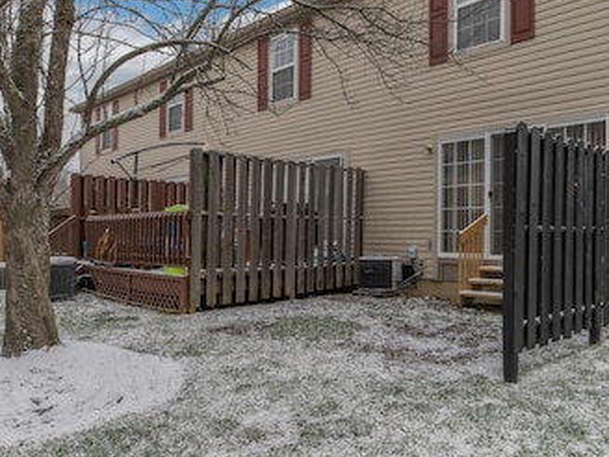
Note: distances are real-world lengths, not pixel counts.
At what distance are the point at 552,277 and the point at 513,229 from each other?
2.28 ft

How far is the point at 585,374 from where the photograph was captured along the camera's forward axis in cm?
392

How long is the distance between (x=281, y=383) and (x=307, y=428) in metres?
0.86

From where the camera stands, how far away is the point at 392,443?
276 cm

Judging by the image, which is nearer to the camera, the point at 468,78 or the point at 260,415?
the point at 260,415

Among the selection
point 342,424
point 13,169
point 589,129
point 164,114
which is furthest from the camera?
point 164,114

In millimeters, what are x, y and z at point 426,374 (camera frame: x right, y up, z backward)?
(921, -1094, -4017)

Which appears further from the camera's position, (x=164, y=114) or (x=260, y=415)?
(x=164, y=114)

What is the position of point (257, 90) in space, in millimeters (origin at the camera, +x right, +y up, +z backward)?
(-932, 2805, -11013)

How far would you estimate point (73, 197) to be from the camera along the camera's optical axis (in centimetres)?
1026

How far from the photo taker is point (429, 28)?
813 centimetres

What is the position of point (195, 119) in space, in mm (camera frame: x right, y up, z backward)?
(-2602, 2642, -13319)

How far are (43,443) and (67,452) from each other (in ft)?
0.72

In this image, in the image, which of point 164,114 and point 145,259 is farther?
point 164,114

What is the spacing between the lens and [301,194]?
791 centimetres

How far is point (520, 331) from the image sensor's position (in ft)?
12.4

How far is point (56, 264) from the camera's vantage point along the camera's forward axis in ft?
27.1

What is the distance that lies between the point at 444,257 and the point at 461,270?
0.82 meters

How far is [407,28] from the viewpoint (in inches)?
194

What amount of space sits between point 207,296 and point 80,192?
467cm

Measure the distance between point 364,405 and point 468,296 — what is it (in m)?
4.08

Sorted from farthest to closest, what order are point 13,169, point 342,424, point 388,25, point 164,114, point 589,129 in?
point 164,114
point 589,129
point 388,25
point 13,169
point 342,424

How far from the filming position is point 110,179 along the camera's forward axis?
1024 cm
